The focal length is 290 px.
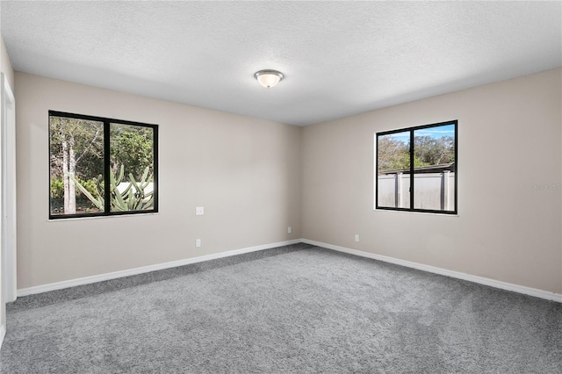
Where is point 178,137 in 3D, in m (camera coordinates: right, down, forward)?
(-1.59, -0.77, 4.56)

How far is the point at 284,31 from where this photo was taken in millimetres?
2445

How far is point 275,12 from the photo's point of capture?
7.19ft

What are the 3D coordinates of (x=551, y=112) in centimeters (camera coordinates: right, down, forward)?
(297, -82, 322)

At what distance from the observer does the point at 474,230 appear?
12.5ft

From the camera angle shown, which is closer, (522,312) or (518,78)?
(522,312)

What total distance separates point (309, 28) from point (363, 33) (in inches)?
18.8

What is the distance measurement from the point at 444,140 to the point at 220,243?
386 cm

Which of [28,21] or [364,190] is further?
[364,190]

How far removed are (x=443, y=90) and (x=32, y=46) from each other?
4.68 m

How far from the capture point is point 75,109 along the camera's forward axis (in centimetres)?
367

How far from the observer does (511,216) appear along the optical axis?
11.5 feet

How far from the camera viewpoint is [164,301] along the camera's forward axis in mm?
3123

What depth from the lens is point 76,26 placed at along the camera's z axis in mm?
2402

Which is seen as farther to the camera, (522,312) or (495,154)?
(495,154)

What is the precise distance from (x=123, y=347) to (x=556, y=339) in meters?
3.44

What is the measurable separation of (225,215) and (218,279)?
147cm

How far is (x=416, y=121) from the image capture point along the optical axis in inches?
174

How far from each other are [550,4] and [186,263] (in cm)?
493

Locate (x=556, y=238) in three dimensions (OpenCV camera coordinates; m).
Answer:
(3.00, 0.56, 3.19)

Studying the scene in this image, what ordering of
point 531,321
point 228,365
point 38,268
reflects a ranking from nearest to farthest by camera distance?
1. point 228,365
2. point 531,321
3. point 38,268

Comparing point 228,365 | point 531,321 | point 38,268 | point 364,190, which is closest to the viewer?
point 228,365

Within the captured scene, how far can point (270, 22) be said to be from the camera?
2.32m
